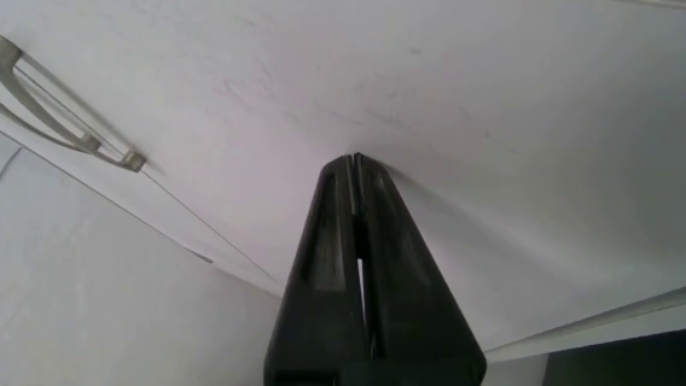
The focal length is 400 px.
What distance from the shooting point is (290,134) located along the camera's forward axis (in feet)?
0.474

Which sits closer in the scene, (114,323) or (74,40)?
(74,40)

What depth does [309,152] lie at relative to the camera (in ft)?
0.492

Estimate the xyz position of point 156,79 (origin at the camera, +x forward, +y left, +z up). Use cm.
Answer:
(15.6, 7.6, 4.6)

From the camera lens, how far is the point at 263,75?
0.393 feet

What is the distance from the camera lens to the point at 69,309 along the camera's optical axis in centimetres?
100.5

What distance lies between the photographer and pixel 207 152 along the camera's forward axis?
0.204 meters

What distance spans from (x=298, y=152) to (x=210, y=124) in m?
0.046

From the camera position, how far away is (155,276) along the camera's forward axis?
3.255 ft

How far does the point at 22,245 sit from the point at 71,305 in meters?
0.269

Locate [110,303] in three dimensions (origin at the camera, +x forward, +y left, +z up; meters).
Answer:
(0.989, 0.597, -0.283)

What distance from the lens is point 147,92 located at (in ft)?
0.563

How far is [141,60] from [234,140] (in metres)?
0.048

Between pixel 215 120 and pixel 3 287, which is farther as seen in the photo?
pixel 3 287

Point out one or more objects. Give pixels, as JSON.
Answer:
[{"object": "handles", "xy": [28, 95]}, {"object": "door panel", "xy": [484, 82]}]

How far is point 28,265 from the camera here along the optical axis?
1068 mm

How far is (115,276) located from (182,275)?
195 millimetres

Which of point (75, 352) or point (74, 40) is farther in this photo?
point (75, 352)
